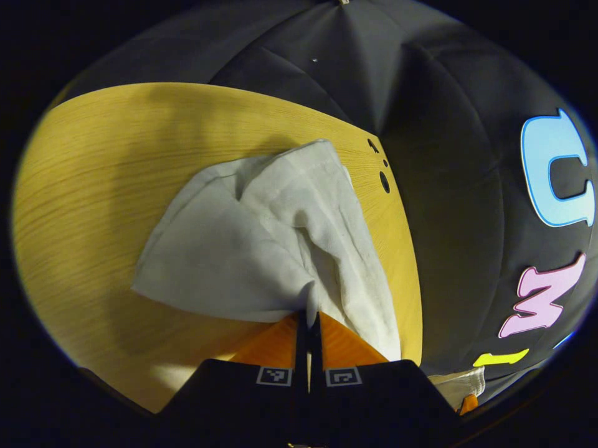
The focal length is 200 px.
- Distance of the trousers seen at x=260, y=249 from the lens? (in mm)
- 121 mm
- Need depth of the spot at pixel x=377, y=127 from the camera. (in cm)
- 51.0 cm
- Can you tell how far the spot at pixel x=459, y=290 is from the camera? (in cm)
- 42.0 cm
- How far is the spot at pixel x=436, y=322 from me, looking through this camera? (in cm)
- 51.3 cm
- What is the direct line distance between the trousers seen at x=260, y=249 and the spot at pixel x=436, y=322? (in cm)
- 76.3 cm
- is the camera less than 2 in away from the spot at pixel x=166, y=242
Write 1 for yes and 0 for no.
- 0
